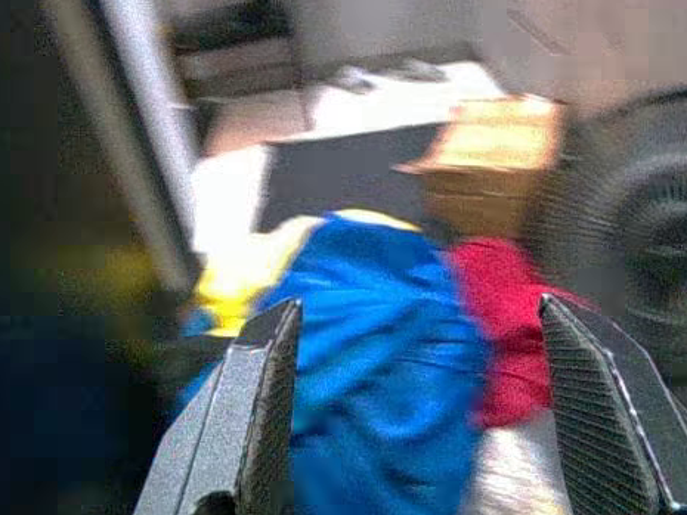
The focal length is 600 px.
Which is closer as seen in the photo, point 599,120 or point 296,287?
point 296,287

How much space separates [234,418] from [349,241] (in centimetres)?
37.5

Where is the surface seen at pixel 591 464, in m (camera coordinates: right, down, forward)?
(0.036, 0.030, 0.088)

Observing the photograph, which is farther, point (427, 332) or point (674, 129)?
point (674, 129)

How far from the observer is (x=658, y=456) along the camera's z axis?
72mm

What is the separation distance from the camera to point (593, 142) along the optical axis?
1.983 ft

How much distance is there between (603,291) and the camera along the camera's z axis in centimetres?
65.4

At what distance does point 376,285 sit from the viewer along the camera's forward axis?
42.8cm

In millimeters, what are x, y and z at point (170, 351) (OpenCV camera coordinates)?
(-133, 72, 463)

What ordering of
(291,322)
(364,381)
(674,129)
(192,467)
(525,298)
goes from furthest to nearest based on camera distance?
(674,129), (525,298), (364,381), (291,322), (192,467)

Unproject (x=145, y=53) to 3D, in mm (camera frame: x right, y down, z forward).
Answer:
(-389, -400, 1169)

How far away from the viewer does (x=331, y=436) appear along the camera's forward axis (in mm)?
382

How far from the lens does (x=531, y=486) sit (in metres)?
0.674

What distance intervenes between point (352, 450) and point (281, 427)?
0.303m

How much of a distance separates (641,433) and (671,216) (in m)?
0.616

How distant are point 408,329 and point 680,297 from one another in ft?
1.320

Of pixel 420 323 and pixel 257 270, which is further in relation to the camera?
pixel 257 270

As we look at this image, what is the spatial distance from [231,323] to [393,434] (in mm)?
241

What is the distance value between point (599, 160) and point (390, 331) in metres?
0.346

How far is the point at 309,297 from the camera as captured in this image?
42.6 centimetres

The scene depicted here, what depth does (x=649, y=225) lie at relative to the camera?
24.27 inches

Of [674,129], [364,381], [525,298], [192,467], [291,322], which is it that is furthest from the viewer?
[674,129]

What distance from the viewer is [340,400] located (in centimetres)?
38.1
